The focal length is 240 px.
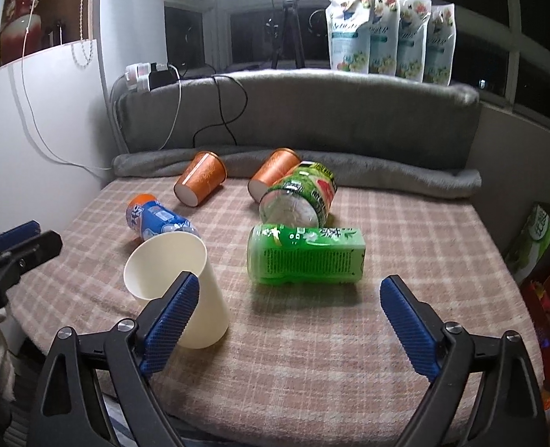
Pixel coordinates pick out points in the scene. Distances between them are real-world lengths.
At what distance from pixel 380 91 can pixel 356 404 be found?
0.43 metres

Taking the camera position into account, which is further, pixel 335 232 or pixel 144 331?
pixel 335 232

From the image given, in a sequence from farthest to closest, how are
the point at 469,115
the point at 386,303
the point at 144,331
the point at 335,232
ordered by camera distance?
the point at 469,115 > the point at 335,232 > the point at 386,303 > the point at 144,331

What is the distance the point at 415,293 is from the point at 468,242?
0.15 metres

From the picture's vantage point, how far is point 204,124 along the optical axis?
1.498 feet

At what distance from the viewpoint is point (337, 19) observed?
0.37 meters

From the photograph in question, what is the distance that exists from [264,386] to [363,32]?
586 mm

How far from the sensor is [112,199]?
17.08 inches

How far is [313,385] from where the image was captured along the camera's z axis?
170 millimetres

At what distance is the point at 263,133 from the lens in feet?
1.45

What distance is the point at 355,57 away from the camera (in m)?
0.39

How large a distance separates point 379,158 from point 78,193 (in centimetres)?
67.5

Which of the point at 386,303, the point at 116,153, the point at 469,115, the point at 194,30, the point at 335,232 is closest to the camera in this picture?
the point at 386,303

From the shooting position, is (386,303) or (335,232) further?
(335,232)

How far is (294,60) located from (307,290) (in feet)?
1.47

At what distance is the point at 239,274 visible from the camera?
0.28 metres

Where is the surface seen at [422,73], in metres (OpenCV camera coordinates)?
(0.312, -0.318, 0.372)

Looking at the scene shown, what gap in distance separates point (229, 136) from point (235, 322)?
1.189ft

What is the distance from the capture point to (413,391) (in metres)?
0.15

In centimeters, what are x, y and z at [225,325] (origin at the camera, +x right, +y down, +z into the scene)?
(-4.7, 9.5, 21.0)

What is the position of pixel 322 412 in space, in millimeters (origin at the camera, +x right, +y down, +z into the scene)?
(35, 154, 149)

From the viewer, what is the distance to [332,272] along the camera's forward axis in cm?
22.9

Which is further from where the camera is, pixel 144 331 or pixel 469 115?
pixel 469 115
